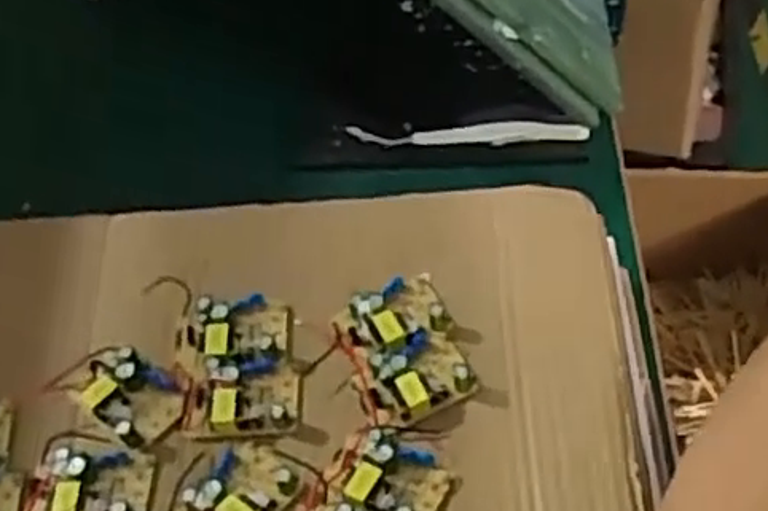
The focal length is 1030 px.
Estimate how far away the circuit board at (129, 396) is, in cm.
46.7
